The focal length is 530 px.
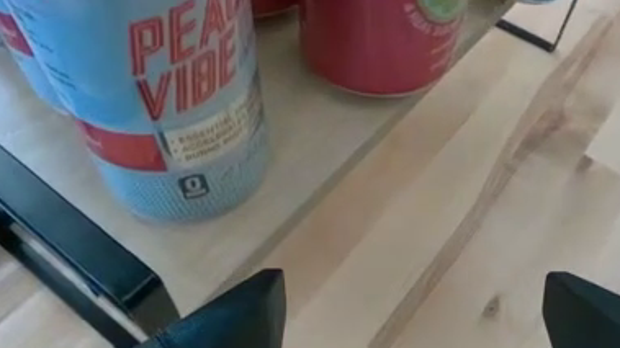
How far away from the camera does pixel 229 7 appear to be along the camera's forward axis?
0.131 m

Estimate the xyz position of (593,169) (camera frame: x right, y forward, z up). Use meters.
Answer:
(0.213, 0.379, 0.004)

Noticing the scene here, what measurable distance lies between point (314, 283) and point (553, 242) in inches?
6.44

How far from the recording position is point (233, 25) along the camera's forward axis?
0.135 m

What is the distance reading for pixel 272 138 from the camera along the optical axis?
20.6 cm

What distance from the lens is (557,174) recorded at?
377 mm

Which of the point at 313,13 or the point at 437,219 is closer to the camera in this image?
the point at 313,13

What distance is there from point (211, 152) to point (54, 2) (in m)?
0.058

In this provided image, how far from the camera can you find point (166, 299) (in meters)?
0.144

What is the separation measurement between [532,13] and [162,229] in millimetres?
434

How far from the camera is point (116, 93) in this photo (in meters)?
0.133

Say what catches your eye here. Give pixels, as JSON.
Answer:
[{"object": "shorter red-and-white sparkling-water can", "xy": [388, 0]}]

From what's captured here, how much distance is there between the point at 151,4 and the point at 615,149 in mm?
385

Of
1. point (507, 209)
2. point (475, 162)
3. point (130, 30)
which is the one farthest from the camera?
point (475, 162)

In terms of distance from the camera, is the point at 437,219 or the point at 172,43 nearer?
the point at 172,43

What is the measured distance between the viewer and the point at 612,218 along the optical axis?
353 mm

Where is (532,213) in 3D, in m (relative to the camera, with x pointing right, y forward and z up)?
(0.156, 0.357, -0.027)

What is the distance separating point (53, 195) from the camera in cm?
15.2
